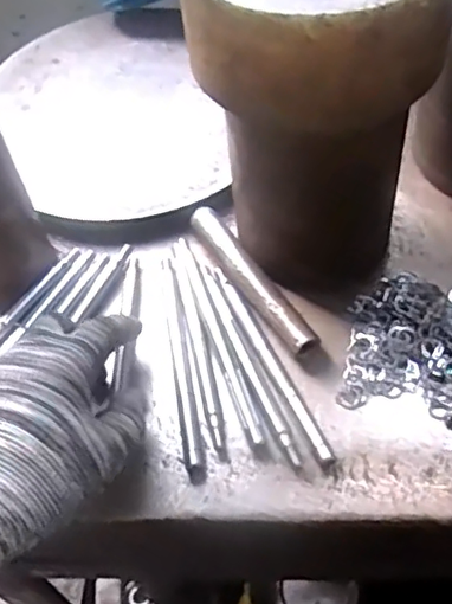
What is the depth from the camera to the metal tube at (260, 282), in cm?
49.5
